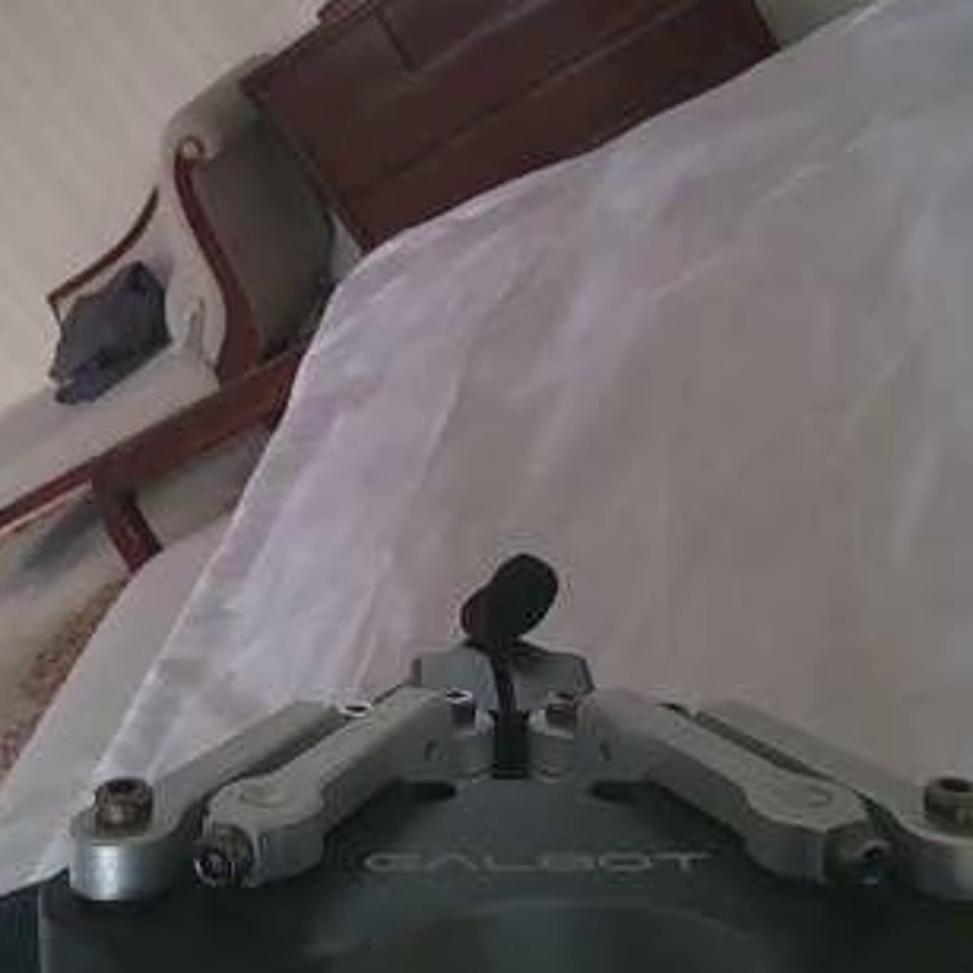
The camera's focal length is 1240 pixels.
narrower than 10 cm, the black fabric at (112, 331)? No
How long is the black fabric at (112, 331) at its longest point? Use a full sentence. In the real world, the longest dimension of the black fabric at (112, 331) is about 41 cm.
